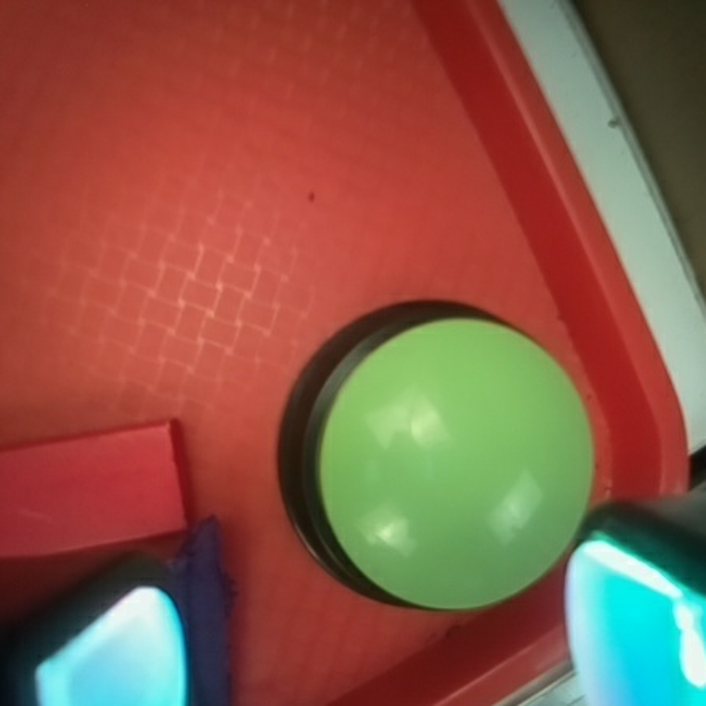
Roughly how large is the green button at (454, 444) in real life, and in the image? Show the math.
Physical span ≈ 7.0 cm
Endpoints: (454, 318), (454, 608)
Apparent span = 608 − 318 = 290 px
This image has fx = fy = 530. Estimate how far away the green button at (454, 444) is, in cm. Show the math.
Depth = focal length × physical span / apparent span = 530 × 7.0 / 290 = 12.8 cm
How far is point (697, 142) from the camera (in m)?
0.160
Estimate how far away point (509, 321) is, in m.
0.166
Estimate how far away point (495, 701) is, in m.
0.148
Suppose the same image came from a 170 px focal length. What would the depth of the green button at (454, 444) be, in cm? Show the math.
Depth = focal length × physical span / apparent span = 170 × 7.0 / 290 = 4.1 cm
